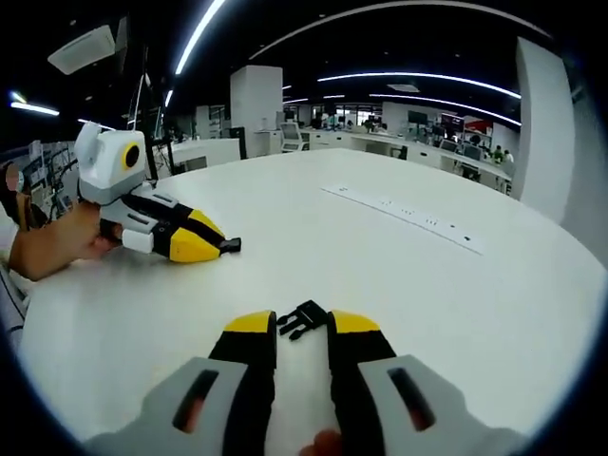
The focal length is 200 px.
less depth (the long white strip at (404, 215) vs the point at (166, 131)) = the long white strip at (404, 215)
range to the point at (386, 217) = 0.261 meters
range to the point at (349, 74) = 3.963 meters
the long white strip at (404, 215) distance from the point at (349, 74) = 5.515 meters
